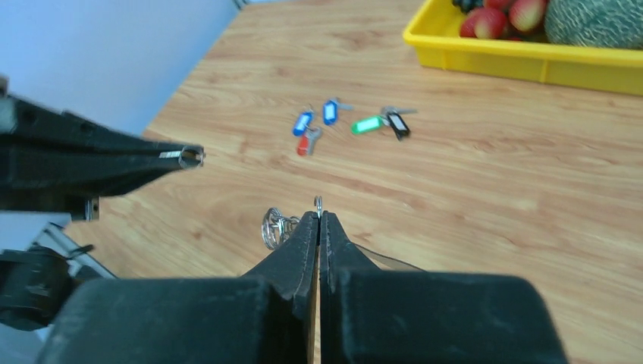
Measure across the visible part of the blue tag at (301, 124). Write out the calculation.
Physical span: about 4.8 cm
Edges: (296, 136), (308, 111)
Apparent span = sqrt((308 - 296)^2 + (136 - 111)^2) = 28 px
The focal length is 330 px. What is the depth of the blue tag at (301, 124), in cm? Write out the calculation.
Distance = focal length * physical span / apparent span = 330 * 4.8 / 28 = 56.6 cm
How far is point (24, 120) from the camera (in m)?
0.184
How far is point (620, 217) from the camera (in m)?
0.301
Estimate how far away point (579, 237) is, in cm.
30.5
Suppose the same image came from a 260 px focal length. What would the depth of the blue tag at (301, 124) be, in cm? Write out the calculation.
Distance = focal length * physical span / apparent span = 260 * 4.8 / 28 = 44.6 cm
